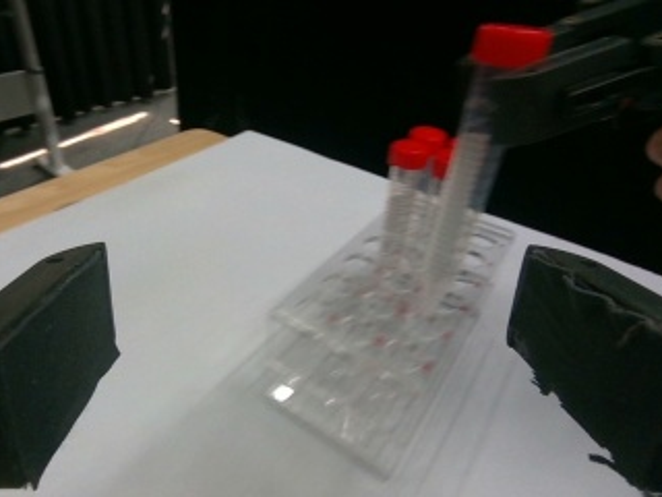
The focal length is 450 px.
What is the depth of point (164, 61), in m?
2.448
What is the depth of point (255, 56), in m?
1.264
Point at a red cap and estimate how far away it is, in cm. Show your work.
Position in the image: (512, 46)
Edge pixels: (475, 43), (549, 49)
Size in pixels = sqrt((549 - 475)**2 + (49 - 43)**2) = 74 px
Physical size ~ 2.3 cm
Distance = focal length * physical size / size in pixels = 450 * 2.3 / 74 = 14.0 cm
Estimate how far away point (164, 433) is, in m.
0.242
